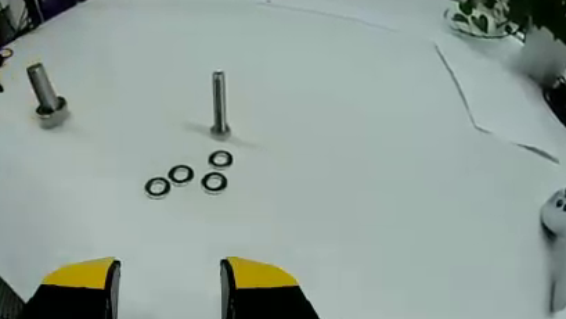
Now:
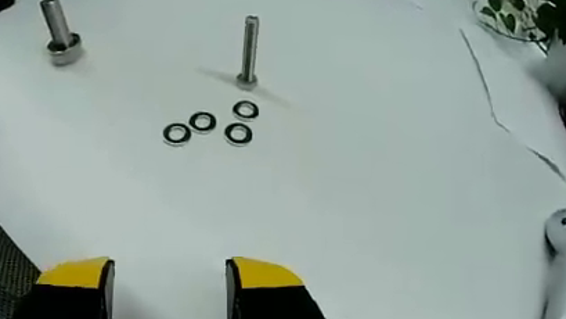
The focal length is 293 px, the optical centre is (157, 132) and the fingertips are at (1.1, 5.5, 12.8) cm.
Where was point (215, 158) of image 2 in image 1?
[194, 207]
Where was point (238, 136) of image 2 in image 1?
[214, 184]
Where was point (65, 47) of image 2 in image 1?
[52, 111]
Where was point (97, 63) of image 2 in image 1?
[82, 123]
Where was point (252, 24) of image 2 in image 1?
[219, 79]
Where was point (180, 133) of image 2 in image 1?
[160, 187]
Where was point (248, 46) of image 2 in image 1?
[217, 99]
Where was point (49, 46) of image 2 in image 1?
[37, 110]
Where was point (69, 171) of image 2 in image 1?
[62, 226]
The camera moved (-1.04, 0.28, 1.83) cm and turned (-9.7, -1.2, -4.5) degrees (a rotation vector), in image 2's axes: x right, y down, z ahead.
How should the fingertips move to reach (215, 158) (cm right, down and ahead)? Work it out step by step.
In image 1: (194, 207)
Lens distortion: small
Corrected for the turn = (194, 207) rotated by (9.7, 1.2, 4.5) degrees = (195, 159)
Shift in x = 195 - 215 = -20 px
Pixels from centre = 195 - 157 = 38 px
Depth = (focal length × move right - pixels from centre × move ahead) / shift = (293 × (-1.04) - 38 × 1.83) / (-20) = (-304.72 - 69.54) / (-20) = -374.26 / (-20) = 18.7 cm
Right of the camera = (x - centre x) × depth / focal length = (215 - 157) × 18.7 / 293 = 3.7 cm
Down from the camera = (y - centre y) × depth / focal length = (158 - 132) × 18.7 / 293 = 1.7 cm
From the fingertips = (right, down, depth) - fingertips = (3.7, 1.7, 18.7) - (1.1, 5.5, 12.8) = (2.6, -3.8, 5.9) cm
Between the fingers? no
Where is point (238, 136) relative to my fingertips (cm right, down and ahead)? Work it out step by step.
In image 1: (214, 184)
Lens distortion: small
Corrected for the turn = (214, 184) rotated by (9.7, 1.2, 4.5) degrees = (217, 138)
Shift in x = 217 - 238 = -21 px
Pixels from centre = 217 - 157 = 60 px
Depth = (focal length × move right - pixels from centre × move ahead) / shift = (293 × (-1.04) - 60 × 1.83) / (-21) = (-304.72 - 109.8) / (-21) = -414.52 / (-21) = 19.7 cm
Right of the camera ≈ 5.7 cm
Down from the camera ≈ 0.2 cm
From the fingertips = (right, down, depth) - fingertips = (5.7, 0.2, 19.7) - (1.1, 5.5, 12.8) = (4.6, -5.3, 6.9) cm
Between the fingers? no
